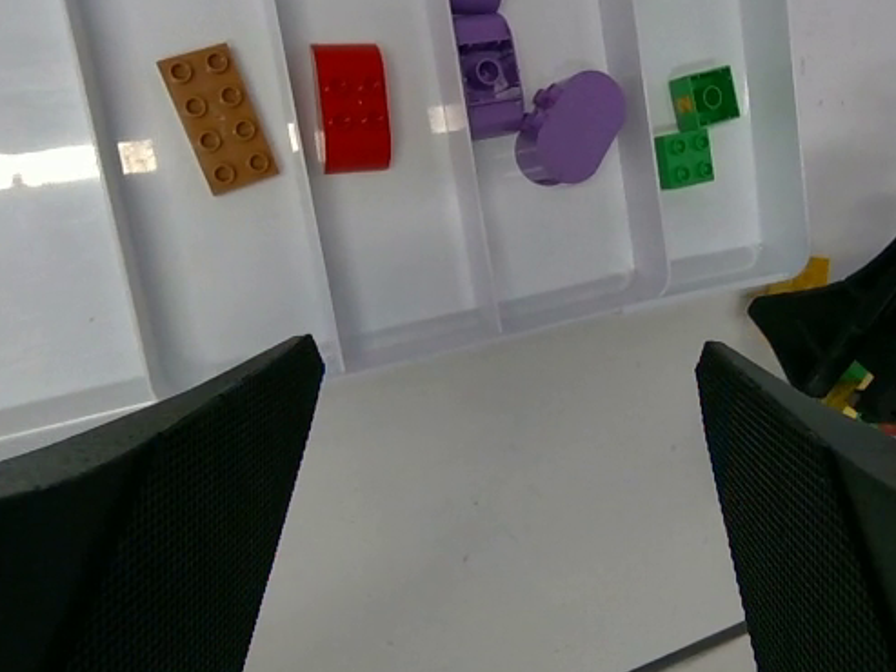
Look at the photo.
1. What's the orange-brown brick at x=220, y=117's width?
1.2 inches.
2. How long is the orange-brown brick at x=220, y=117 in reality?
2.5 inches.
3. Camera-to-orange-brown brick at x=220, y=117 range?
12.7 inches.
